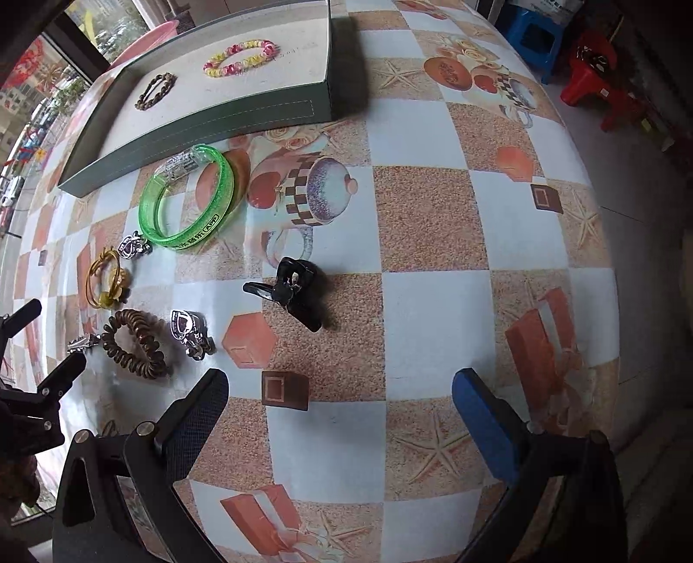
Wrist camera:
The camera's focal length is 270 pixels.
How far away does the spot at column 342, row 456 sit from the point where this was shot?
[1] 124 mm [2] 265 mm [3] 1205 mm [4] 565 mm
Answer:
1
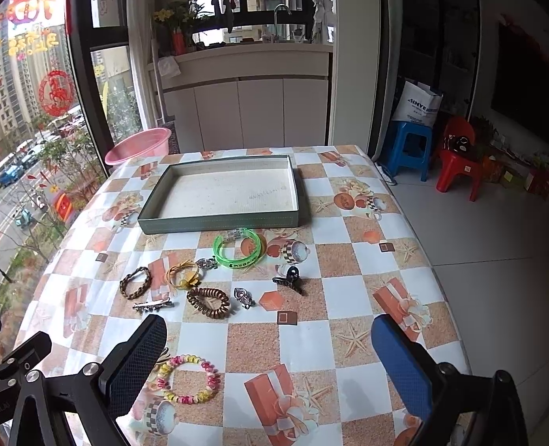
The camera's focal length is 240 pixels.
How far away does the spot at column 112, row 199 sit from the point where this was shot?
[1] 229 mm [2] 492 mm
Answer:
2
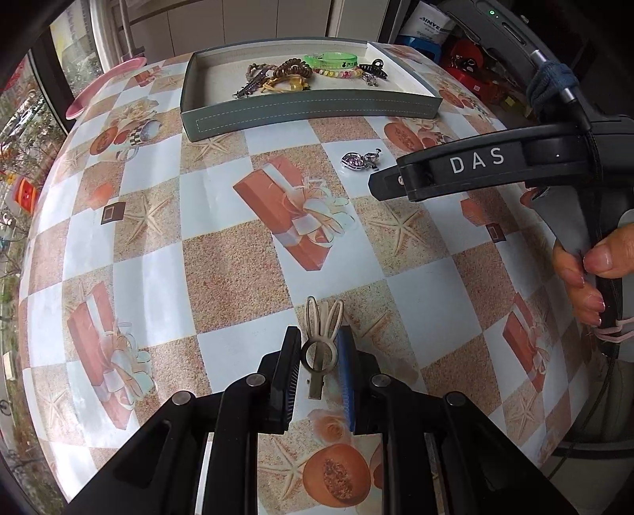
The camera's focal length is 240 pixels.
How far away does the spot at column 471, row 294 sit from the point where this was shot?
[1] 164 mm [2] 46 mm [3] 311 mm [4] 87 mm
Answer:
1
